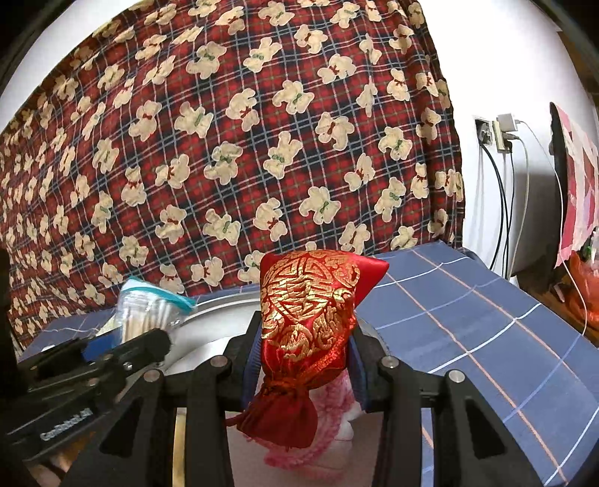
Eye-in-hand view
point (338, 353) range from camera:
9 cm.
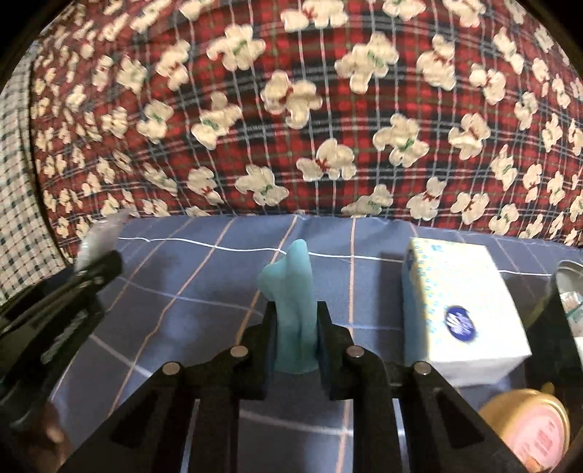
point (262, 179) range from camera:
30 cm.
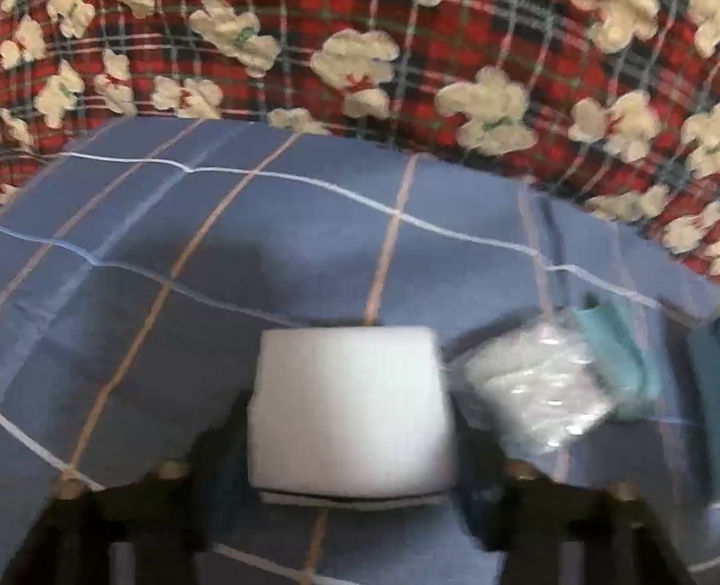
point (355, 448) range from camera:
9 cm.
